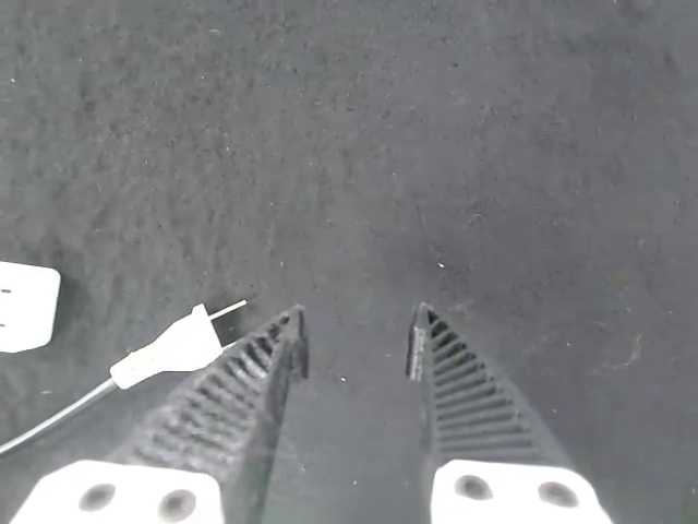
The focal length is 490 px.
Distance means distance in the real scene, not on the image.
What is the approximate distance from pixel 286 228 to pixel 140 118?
0.070 metres

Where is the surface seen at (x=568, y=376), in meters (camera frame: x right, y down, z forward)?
(0.086, 0.046, 0.190)

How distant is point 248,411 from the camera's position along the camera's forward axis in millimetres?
93

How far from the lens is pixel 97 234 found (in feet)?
0.617

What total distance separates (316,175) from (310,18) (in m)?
0.063

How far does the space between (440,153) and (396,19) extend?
56mm

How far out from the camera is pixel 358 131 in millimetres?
194

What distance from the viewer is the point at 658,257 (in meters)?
0.194

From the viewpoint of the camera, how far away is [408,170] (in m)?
0.193

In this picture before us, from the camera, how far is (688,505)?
0.187 metres

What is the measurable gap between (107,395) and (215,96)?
0.120 metres

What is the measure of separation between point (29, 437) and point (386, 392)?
0.133 meters

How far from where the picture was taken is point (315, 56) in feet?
0.640

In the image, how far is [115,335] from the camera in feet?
0.610

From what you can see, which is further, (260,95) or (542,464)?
(260,95)

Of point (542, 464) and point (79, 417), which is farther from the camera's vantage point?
point (79, 417)

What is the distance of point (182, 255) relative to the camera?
188mm

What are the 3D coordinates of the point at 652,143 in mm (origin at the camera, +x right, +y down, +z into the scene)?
(122, -44, 197)

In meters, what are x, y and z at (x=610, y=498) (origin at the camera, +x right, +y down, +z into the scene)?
(0.101, 0.092, 0.187)

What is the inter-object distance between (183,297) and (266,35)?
0.350ft
